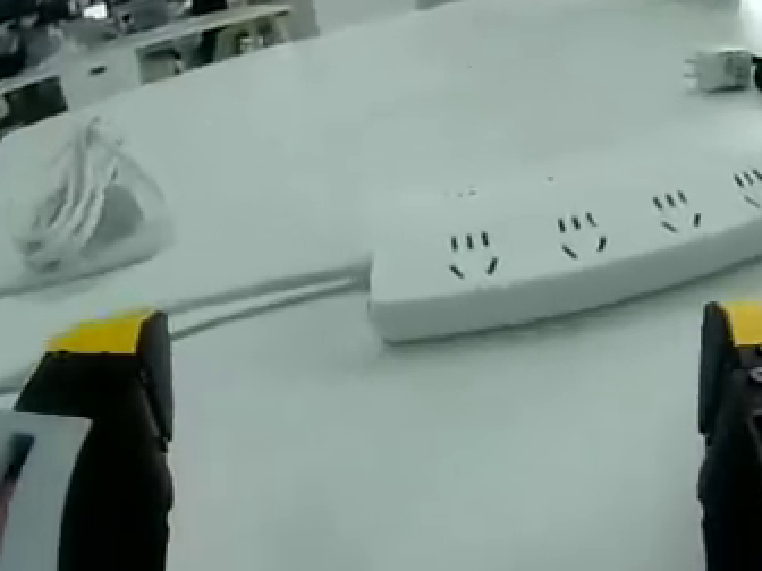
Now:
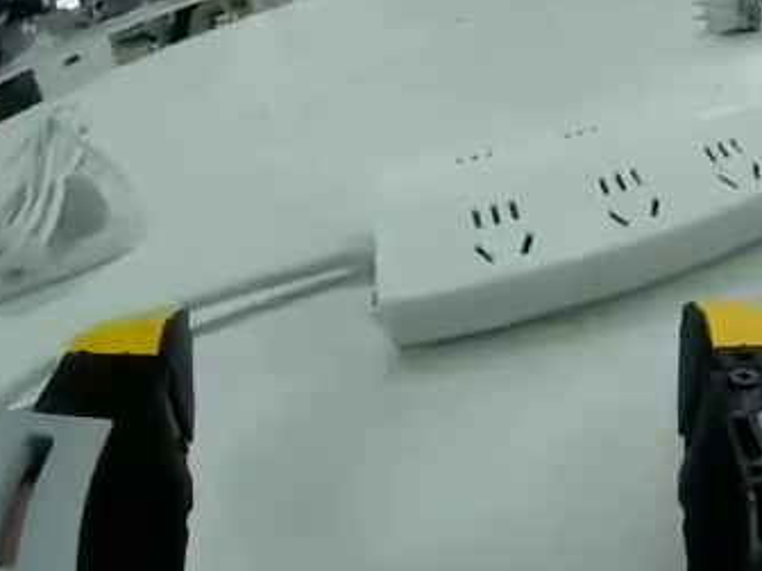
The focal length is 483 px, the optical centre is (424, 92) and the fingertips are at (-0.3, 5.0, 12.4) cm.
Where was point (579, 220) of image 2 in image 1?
[538, 251]
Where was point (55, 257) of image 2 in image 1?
[88, 253]
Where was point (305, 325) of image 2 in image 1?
[307, 325]
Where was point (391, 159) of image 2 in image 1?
[395, 192]
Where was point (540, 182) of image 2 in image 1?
[510, 217]
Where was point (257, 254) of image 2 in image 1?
[271, 264]
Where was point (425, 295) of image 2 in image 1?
[407, 300]
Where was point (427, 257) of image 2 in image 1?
[412, 270]
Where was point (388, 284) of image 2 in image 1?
[381, 292]
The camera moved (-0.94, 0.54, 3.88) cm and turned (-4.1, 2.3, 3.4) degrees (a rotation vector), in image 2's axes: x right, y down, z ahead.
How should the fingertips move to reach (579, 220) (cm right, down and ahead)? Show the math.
Same point in image 1: (538, 251)
Lens distortion: small
Corrected for the turn = (538, 251) rotated by (4.1, -2.3, -3.4) degrees = (524, 206)
Shift in x = 524 - 579 = -55 px
Pixels from centre = 524 - 424 = 100 px
Depth = (focal length × move right - pixels from centre × move ahead) / shift = (483 × (-0.94) - 100 × 3.88) / (-55) = (-454.02 - 388) / (-55) = -842.02 / (-55) = 15.3 cm
Right of the camera ≈ 5.2 cm
Down from the camera ≈ 4.3 cm
From the fingertips = (right, down, depth) - fingertips = (5.2, 4.3, 15.3) - (-0.3, 5.0, 12.4) = (5.5, -0.7, 2.9) cm
If I closed now, would that point be between the fingertips? no
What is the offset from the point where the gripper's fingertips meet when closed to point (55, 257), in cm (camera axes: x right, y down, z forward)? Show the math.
Same point in image 1: (88, 253)
Lens distortion: too large to triangulate
Depth by eye ≈ 18.9 cm
Right of the camera ≈ -19.6 cm
Down from the camera ≈ 8.7 cm
From the fingertips = (right, down, depth) - fingertips = (-19.6, 8.7, 18.9) - (-0.3, 5.0, 12.4) = (-19.3, 3.7, 6.5) cm
If I closed now, would that point be between the fingertips? no
